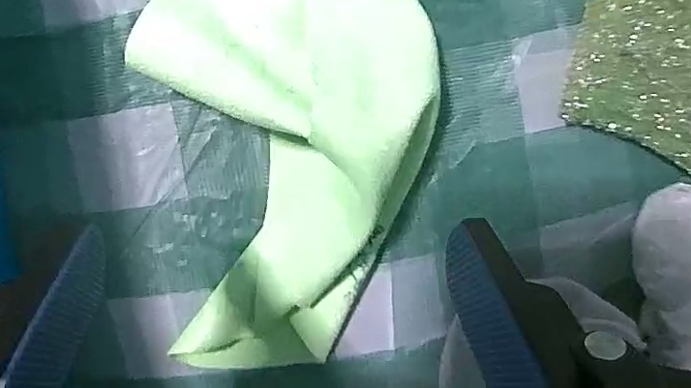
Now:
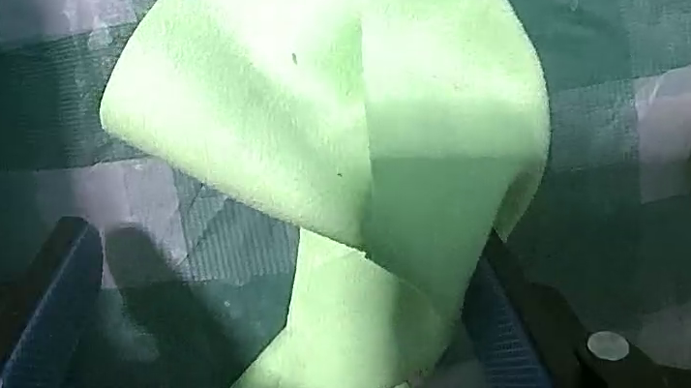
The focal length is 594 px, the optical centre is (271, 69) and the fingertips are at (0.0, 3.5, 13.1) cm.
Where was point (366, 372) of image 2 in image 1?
[322, 262]
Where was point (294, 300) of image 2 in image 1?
[266, 208]
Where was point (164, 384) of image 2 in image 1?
[165, 288]
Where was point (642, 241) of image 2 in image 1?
[531, 165]
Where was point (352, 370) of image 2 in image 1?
[308, 256]
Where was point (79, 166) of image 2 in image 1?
[105, 113]
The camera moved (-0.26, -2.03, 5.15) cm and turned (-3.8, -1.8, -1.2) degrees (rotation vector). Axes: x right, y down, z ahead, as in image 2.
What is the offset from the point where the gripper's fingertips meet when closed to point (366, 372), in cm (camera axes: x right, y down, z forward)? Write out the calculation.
In image 1: (322, 262)
Lens distortion: too large to triangulate
Depth ≈ 11.1 cm
Right of the camera ≈ 2.0 cm
Down from the camera ≈ 6.3 cm
From the fingertips = (right, down, depth) − fingertips = (2.0, 6.3, 11.1) − (0.0, 3.5, 13.1) = (2.0, 2.8, -2.0) cm
Between the fingers? no
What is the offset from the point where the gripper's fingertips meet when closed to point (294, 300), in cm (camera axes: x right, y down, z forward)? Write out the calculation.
In image 1: (266, 208)
Lens distortion: small
Without the rotation = (266, 208) rotated by (3.8, 1.8, 1.2) degrees = (282, 167)
Shift in y = 167 − 300 = -133 px
Pixels from centre = 167 − 69 = 98 px
Depth = (focal length × move down − pixels from centre × move ahead) ÷ shift = (594 × (-2.03) − 98 × 5.15) ÷ (-133) = (-1205.82 − 504.7) ÷ (-133) = -1710.52 ÷ (-133) = 12.9 cm
Right of the camera ≈ 0.5 cm
Down from the camera ≈ 5.3 cm
From the fingertips = (right, down, depth) − fingertips = (0.5, 5.3, 12.9) − (0.0, 3.5, 13.1) = (0.5, 1.8, -0.2) cm
Between the fingers? maybe
